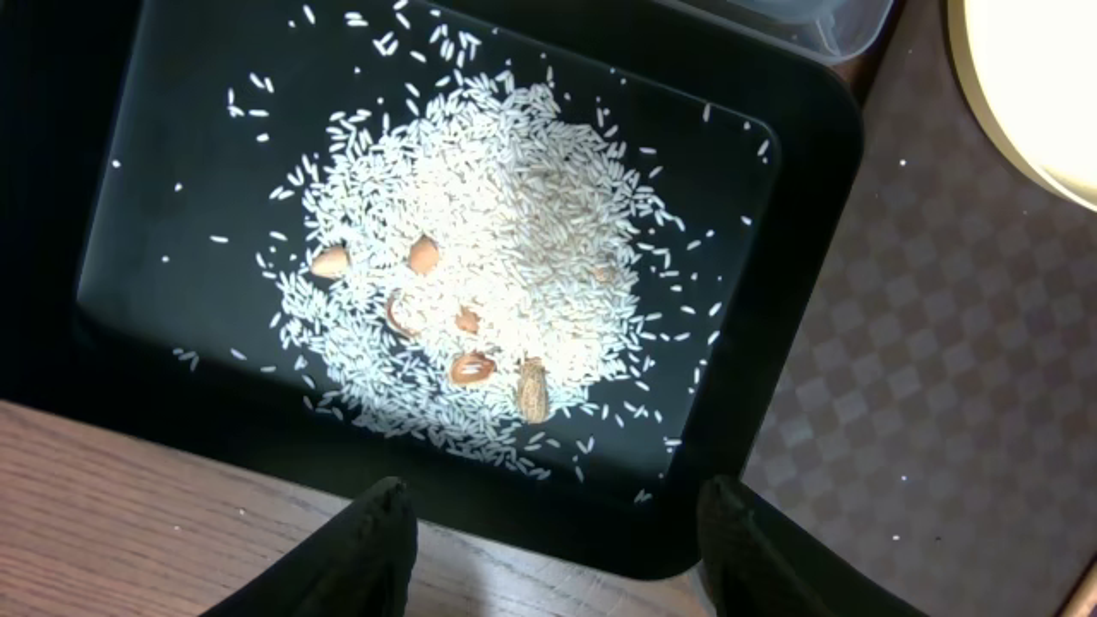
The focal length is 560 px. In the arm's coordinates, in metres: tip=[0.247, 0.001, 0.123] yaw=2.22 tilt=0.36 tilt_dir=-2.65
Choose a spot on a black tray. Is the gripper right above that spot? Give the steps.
Black tray: pixel (93, 369)
Going straight down, the gripper lands at: (530, 361)
Gap right in the picture ≈ -0.169 m
Gap up in the picture ≈ -0.003 m
Picture right, in the arm's axes = (cos(yaw), sin(yaw)) = (cos(2.22), sin(2.22)) = (-0.605, 0.797)
Picture up, in the arm's axes = (-sin(yaw), cos(yaw)) = (-0.797, -0.605)
Move = gap right × picture right + gap up × picture up = -0.169 × (-0.605, 0.797) + (-0.003) × (-0.797, -0.605) = (0.105, -0.133) m
Goal = tip + move = (0.247, 0.001) + (0.105, -0.133) = (0.352, -0.132) m
Distance to move = √(0.105² + (-0.133)²) = 0.169 m
Lined up (within 0.02 m)? 0.169 ≥ 0.02, so no
